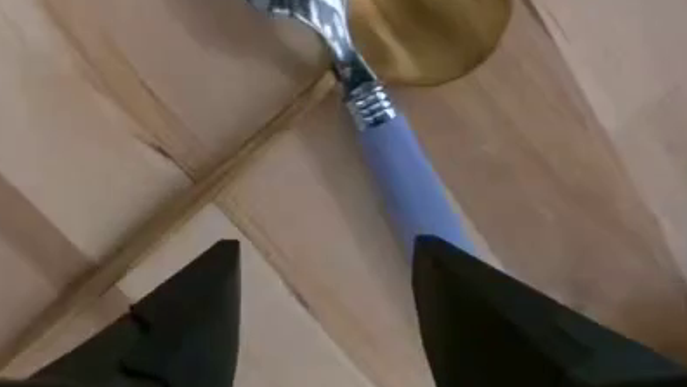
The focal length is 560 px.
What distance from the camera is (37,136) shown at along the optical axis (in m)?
0.129

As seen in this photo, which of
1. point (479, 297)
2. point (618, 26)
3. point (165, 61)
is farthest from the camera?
point (618, 26)

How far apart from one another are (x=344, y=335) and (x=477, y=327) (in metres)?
0.092

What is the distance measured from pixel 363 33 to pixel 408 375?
10.4 cm

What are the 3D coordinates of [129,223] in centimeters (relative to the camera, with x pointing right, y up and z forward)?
(-5.6, -0.8, 14.2)

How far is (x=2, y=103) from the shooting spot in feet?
0.409

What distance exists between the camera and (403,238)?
155mm

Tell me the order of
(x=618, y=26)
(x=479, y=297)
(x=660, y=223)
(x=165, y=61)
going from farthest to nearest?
(x=660, y=223) > (x=618, y=26) > (x=165, y=61) > (x=479, y=297)

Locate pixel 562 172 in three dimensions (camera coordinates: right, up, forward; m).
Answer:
(0.059, 0.006, 0.162)

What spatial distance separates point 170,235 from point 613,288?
131 millimetres

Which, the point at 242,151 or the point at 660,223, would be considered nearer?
the point at 242,151

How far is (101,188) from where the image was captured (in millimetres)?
137

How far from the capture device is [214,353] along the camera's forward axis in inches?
3.09

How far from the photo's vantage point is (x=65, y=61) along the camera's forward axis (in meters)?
0.124

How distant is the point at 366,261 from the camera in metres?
0.160

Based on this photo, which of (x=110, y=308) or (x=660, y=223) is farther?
(x=660, y=223)

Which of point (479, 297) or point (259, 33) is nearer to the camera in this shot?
point (479, 297)

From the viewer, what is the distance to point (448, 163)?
0.154 meters

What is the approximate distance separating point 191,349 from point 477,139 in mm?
107

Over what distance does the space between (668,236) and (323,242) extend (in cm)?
10.2

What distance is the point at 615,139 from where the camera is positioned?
0.161 m

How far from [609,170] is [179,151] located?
11.7 centimetres

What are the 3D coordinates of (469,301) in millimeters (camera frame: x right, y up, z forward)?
(17, -15, 83)
